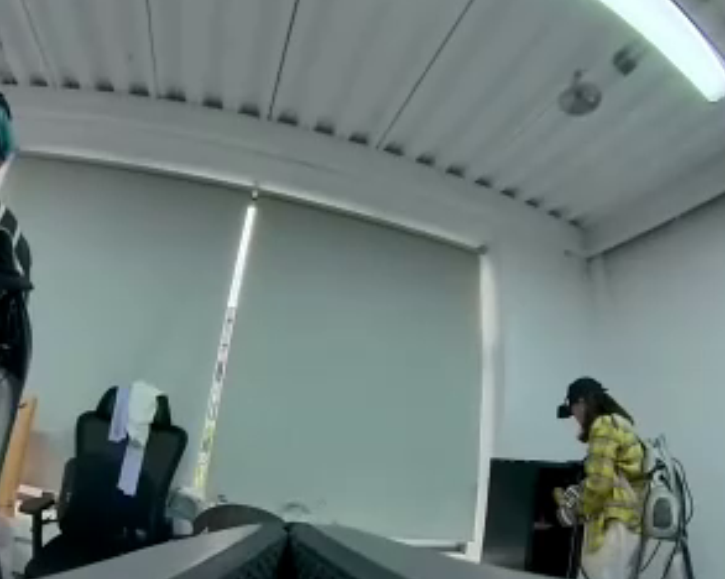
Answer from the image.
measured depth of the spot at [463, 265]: 3.2 m.
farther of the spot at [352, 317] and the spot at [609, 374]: The spot at [609, 374].
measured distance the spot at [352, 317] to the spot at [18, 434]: 2.2 m.
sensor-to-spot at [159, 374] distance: 2.1 m.
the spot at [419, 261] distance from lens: 3.0 m.
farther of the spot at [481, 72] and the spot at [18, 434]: The spot at [481, 72].
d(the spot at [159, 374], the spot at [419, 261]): 2.1 m.
